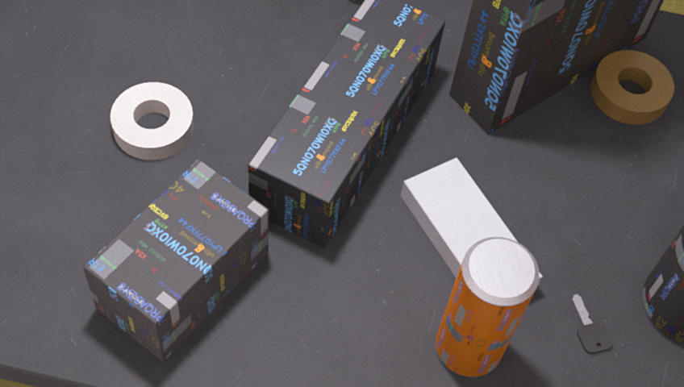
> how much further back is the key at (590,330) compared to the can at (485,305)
13.0 cm.
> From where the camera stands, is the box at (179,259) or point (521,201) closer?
The box at (179,259).
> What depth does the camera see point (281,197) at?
81.9 cm.
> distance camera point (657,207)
89.4 cm.
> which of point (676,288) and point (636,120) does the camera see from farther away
Point (636,120).
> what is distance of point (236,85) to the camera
93.4 cm.
